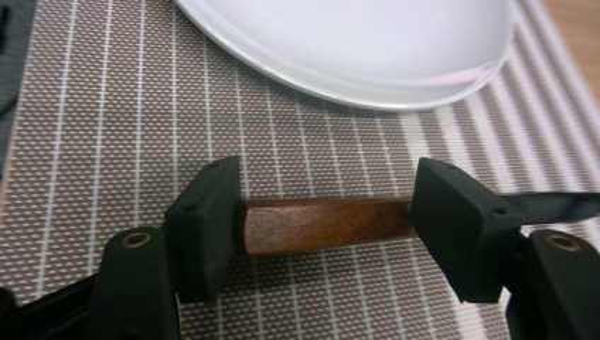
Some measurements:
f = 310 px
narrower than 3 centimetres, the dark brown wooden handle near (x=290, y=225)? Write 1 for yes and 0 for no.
1
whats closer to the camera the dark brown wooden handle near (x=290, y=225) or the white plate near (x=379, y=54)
The dark brown wooden handle is nearer.
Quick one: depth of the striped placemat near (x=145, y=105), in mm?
120 millimetres, roughly.
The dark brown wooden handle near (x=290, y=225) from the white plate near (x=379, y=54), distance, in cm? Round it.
It's about 11 centimetres.
